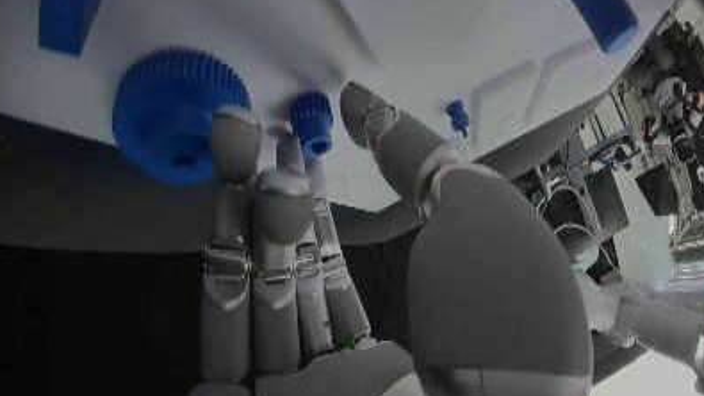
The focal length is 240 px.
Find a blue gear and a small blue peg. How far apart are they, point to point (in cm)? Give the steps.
Blue gear: at (179, 111), depth ≈ 6.6 cm
Small blue peg: at (312, 120), depth ≈ 10.5 cm
Gap in the image plane ≈ 4.1 cm
Depth gap = 10.5 - 6.6 = 3.9 cm
Distance = √(gap in the image plane² + depth gap²) = √(4.1² + 3.9²) = 5.7 cm
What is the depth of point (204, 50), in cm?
6.8
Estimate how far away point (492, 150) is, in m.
0.313
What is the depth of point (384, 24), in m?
0.076
